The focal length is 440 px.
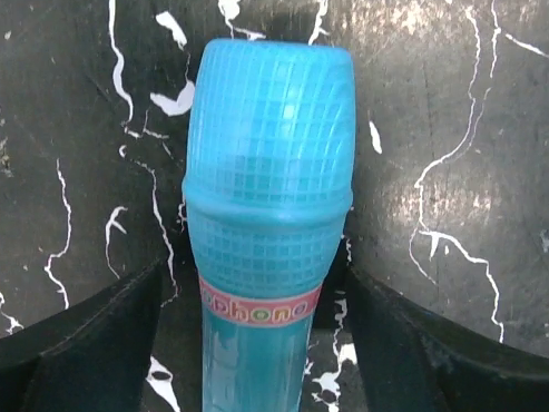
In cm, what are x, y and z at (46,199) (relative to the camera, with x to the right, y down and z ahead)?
(-7.9, -0.2, 14.7)

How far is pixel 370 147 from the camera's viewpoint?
13.9cm

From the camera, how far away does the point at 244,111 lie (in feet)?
0.31

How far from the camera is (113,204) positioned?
0.15 m

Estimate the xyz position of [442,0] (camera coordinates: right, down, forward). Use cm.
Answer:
(4.7, -5.8, 12.6)

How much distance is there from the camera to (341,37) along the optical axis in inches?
5.09

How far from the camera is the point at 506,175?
14.0 centimetres

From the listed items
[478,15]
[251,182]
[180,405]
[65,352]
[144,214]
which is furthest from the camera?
[180,405]

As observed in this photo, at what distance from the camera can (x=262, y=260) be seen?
0.341ft

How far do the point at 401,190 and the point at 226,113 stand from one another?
7.1 centimetres

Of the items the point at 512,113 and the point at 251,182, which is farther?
the point at 512,113

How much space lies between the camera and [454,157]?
139mm

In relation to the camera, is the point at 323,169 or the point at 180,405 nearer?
the point at 323,169

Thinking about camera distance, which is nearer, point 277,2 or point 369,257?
point 277,2

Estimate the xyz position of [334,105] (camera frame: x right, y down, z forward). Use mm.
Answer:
(13, -23, 100)

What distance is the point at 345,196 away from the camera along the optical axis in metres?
0.11

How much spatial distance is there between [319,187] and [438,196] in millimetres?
60

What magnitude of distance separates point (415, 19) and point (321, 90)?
0.05 meters

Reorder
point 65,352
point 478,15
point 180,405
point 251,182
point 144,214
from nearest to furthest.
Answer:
point 65,352 < point 251,182 < point 478,15 < point 144,214 < point 180,405

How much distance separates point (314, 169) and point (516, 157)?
0.08 meters

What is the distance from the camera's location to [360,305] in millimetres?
129

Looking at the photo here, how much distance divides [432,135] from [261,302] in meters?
0.07
